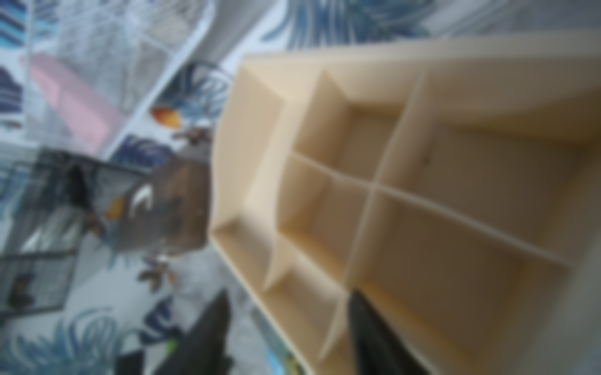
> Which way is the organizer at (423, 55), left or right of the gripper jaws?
right
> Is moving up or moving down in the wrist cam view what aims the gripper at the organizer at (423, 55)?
up
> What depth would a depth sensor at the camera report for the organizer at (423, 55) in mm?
81
